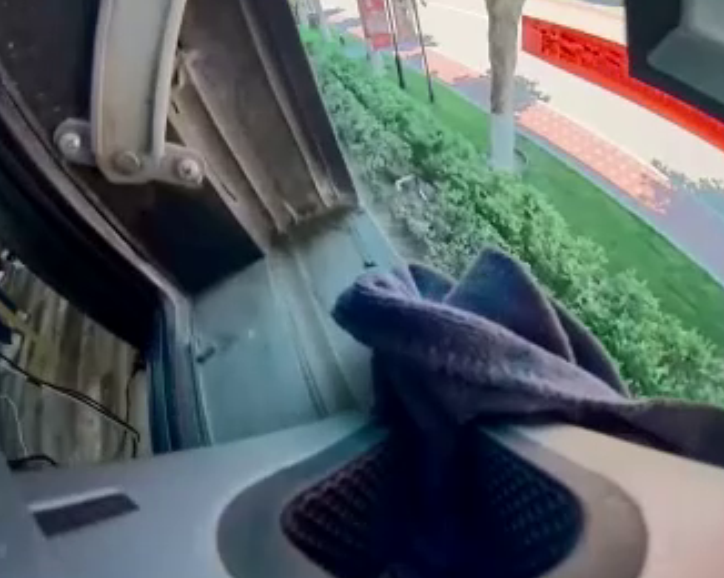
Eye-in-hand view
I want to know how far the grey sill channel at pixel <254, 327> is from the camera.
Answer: ~6.1in
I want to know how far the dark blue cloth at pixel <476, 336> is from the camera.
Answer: ~3.6in
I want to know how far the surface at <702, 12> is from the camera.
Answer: ~3.3in
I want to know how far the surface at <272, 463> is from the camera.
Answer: ~3.0in
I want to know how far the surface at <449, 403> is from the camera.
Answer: ~3.7in
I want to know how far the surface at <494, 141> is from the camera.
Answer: ~136.1in
